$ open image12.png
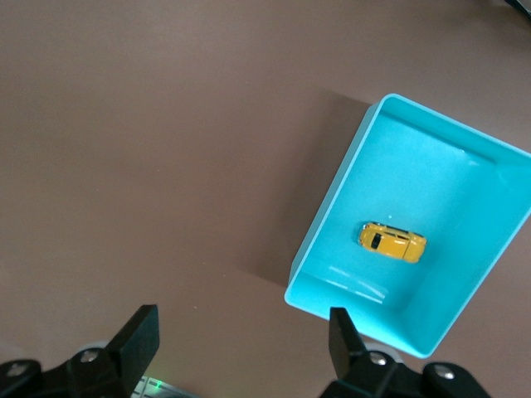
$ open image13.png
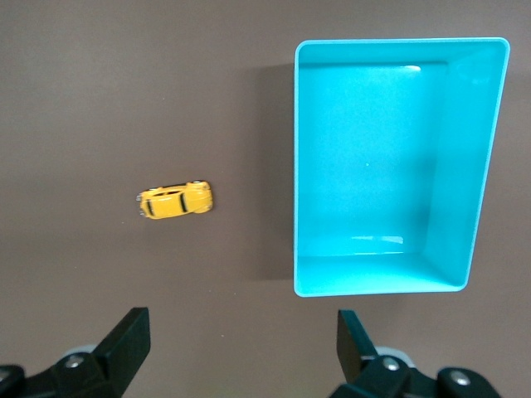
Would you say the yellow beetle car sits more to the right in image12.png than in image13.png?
yes
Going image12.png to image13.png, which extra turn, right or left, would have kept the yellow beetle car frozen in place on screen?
left
